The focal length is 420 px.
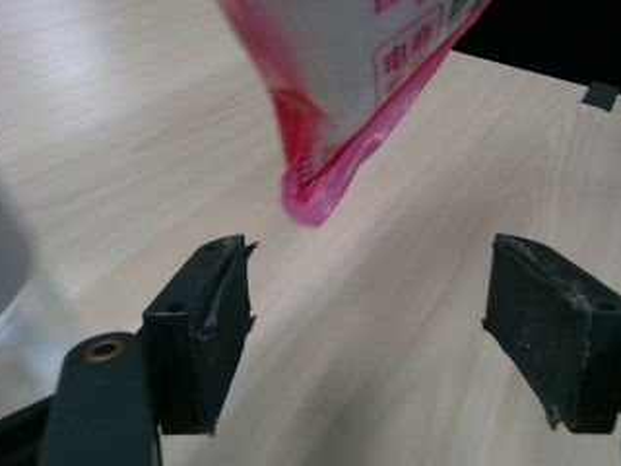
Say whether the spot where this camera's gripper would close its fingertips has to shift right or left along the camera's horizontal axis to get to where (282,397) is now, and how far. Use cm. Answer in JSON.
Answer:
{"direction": "left", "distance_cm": 2.6}

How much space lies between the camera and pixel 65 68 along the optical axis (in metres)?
0.31

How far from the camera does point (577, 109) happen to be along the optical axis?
0.30m

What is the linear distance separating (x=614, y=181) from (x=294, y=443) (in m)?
0.23

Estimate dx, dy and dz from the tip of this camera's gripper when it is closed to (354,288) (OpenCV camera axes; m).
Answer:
(0.002, 0.015, 0.060)

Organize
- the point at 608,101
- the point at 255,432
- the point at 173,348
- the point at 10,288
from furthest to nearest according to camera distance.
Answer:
the point at 608,101 > the point at 10,288 > the point at 255,432 > the point at 173,348

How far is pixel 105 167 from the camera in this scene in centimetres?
22.6

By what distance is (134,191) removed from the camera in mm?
213

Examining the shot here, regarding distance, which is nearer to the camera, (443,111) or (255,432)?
(255,432)

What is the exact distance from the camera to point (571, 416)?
0.07 meters

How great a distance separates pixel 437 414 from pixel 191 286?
0.323ft

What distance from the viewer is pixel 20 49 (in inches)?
13.04

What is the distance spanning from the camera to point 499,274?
0.306ft

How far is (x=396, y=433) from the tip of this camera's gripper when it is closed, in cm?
5.9

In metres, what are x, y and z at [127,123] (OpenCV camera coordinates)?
(-0.110, -0.066, 0.261)

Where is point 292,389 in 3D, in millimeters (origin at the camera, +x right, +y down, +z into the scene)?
(-6, 52, 140)

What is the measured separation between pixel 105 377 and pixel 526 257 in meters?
0.08

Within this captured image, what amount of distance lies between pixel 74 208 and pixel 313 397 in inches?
5.61

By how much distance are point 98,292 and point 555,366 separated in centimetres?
15.7

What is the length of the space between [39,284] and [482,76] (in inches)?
13.20

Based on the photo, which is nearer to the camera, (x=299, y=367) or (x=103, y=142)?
(x=299, y=367)

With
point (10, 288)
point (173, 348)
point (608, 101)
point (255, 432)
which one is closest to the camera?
point (173, 348)

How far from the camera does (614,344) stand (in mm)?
65

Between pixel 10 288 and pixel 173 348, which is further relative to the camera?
pixel 10 288

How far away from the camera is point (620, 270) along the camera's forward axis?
0.18 metres

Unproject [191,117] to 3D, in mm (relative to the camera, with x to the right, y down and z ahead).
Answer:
(-74, -72, 269)

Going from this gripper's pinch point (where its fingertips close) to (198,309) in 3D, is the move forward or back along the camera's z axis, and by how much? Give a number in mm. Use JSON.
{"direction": "back", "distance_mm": 40}
